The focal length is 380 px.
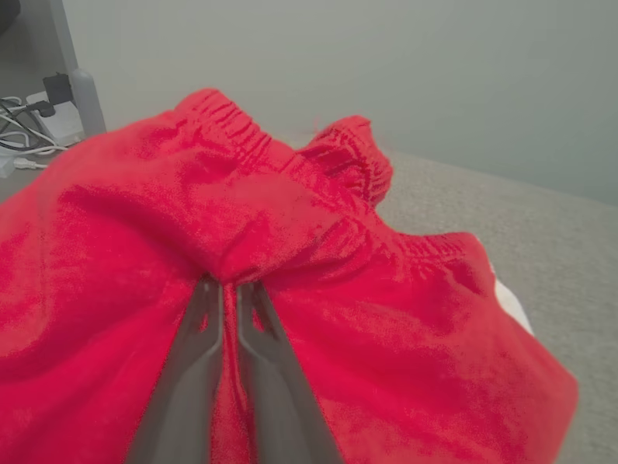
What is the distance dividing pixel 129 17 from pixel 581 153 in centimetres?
64.1

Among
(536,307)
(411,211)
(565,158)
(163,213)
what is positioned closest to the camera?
(163,213)

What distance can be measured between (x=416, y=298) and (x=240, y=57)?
51.0 cm

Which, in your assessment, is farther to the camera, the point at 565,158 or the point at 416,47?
the point at 565,158

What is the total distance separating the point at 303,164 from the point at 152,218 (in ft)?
0.180

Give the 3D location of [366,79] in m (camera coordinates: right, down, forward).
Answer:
(0.073, -0.201, 0.536)

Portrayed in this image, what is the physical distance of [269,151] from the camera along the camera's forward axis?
129 mm

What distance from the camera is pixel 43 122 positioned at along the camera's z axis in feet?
2.756

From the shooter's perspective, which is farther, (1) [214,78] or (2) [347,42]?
(1) [214,78]

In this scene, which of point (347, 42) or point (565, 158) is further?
point (565, 158)

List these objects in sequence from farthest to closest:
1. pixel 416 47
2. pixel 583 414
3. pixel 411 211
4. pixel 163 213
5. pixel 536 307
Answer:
pixel 416 47, pixel 411 211, pixel 536 307, pixel 583 414, pixel 163 213

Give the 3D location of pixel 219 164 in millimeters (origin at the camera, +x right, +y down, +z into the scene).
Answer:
(-28, -21, 117)

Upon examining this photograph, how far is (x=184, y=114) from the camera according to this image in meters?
0.125

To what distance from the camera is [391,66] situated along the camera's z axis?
1.707 ft

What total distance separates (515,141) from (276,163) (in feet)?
1.704

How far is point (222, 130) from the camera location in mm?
125

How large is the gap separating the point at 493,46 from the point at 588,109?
140 mm

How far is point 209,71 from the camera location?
56.2cm

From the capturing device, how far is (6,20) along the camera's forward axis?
4.011 feet

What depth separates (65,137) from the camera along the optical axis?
815 millimetres

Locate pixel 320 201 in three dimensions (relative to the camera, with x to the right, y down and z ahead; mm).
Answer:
(3, -9, 123)

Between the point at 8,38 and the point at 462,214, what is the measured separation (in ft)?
5.370

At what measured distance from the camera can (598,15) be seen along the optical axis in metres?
0.451
